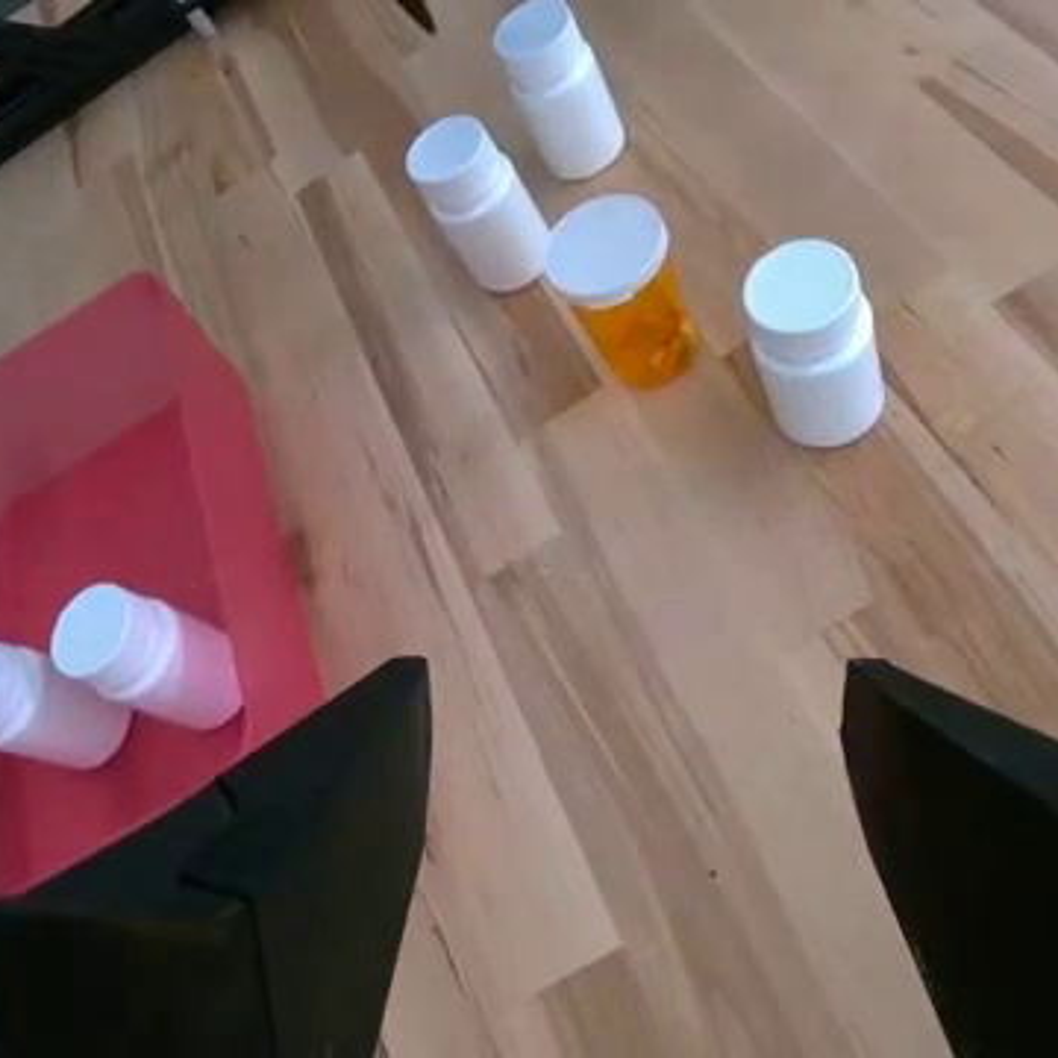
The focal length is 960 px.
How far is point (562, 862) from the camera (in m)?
0.318
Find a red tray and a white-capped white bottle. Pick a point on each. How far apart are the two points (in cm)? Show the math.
Red tray: pixel (69, 480), depth ~ 49.2 cm
White-capped white bottle: pixel (559, 86), depth ~ 40.4 cm
Offset in the image plane ~ 30.2 cm
Depth offset = 49.2 - 40.4 = 8.8 cm
Straight-line distance = sqrt(offset in the image plane**2 + depth offset**2) = sqrt(30.2**2 + 8.8**2) = 31.5 cm
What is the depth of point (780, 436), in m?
0.356
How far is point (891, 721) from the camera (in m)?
0.092
